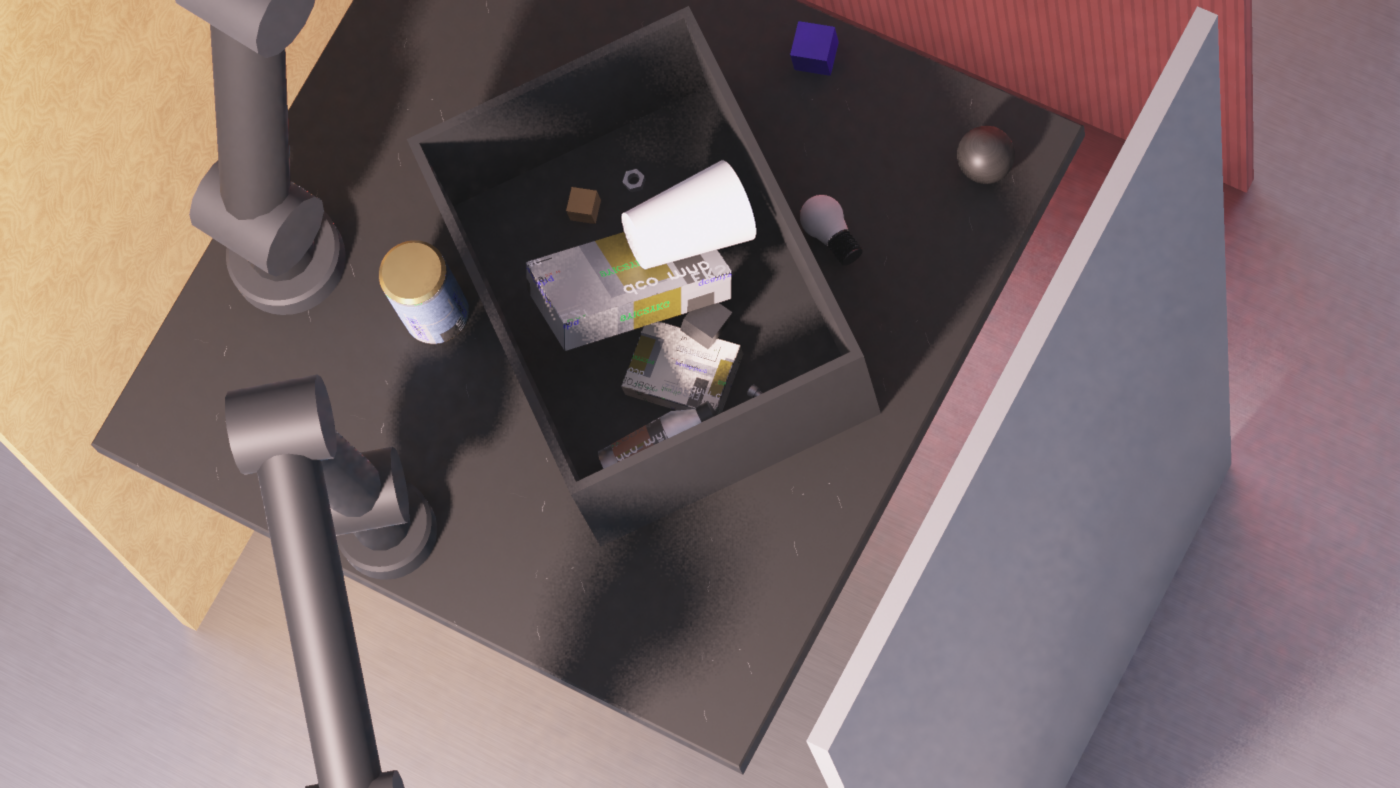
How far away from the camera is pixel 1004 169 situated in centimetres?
378.3

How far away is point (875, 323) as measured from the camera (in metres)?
3.790

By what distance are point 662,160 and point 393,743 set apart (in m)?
1.103

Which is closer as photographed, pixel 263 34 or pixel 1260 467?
pixel 263 34

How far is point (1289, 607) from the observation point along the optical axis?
15.081 feet

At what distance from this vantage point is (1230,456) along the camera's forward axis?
182.27 inches

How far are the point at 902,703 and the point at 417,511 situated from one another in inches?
22.03

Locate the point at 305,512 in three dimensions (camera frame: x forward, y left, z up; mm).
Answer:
(3320, 337, -101)

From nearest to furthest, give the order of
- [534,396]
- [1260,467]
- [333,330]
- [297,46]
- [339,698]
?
[339,698], [534,396], [333,330], [297,46], [1260,467]

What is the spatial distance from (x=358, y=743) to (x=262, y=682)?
1431 mm

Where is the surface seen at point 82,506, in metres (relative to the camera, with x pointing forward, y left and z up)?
(4.307, 0.684, -0.125)

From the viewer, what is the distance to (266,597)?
15.675ft

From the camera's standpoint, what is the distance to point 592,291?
12.141 feet

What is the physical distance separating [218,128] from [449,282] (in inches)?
10.93

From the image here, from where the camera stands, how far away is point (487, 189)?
3887 millimetres

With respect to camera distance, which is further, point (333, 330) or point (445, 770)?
point (445, 770)

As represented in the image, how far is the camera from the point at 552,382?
381.3 centimetres
